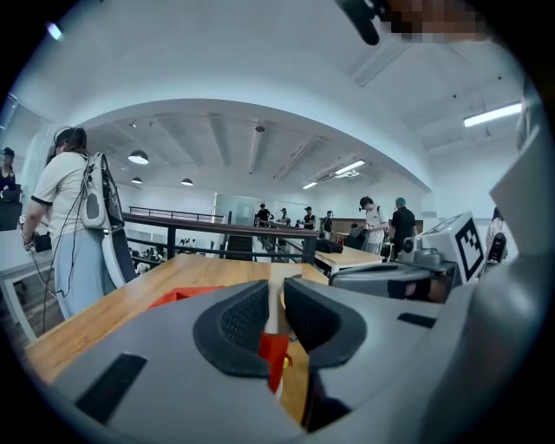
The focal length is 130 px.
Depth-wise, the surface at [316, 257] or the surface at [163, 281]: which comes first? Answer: surface at [163, 281]
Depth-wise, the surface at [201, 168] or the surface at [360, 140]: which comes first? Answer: surface at [360, 140]
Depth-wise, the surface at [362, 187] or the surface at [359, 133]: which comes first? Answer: surface at [359, 133]
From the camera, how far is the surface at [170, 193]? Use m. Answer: 4.54
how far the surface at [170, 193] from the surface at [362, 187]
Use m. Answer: 7.63
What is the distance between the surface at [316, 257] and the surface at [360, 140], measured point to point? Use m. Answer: 1.54
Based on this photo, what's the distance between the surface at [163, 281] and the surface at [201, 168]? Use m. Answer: 5.60
